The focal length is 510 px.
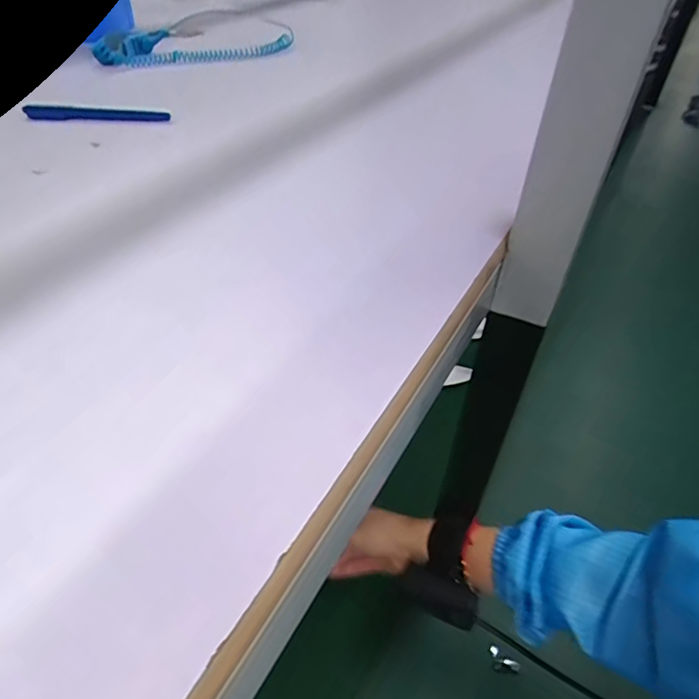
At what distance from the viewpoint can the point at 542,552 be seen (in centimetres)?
41.0

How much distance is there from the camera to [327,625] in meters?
0.606

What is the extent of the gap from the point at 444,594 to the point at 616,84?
419 millimetres

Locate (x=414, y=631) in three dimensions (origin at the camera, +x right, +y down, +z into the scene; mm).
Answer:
(77, 334, 602)

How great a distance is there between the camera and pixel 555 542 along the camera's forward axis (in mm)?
406

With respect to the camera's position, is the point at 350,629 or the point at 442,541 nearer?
the point at 442,541

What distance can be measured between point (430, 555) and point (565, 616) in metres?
0.139

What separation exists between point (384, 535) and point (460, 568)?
8.2 cm

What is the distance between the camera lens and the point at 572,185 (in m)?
0.280

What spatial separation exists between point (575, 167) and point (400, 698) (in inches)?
22.94

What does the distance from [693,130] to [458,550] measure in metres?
1.575

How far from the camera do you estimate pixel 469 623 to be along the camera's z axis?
1.487ft

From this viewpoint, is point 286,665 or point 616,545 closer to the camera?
point 616,545

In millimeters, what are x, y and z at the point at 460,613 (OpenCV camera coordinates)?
(100, 237, 455)

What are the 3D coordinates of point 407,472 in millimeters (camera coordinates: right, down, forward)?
(68, 144, 595)

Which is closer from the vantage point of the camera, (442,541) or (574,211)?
(574,211)

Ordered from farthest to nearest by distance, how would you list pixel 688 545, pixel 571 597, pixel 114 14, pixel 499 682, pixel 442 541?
pixel 114 14 > pixel 499 682 > pixel 442 541 > pixel 571 597 > pixel 688 545

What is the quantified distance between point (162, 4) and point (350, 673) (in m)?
1.000

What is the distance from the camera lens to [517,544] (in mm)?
434

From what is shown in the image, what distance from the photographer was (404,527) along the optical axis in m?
0.524

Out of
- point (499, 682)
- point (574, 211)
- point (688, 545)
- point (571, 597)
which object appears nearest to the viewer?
point (574, 211)

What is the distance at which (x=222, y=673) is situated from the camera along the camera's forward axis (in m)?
0.157

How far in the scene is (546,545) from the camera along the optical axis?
0.408 metres
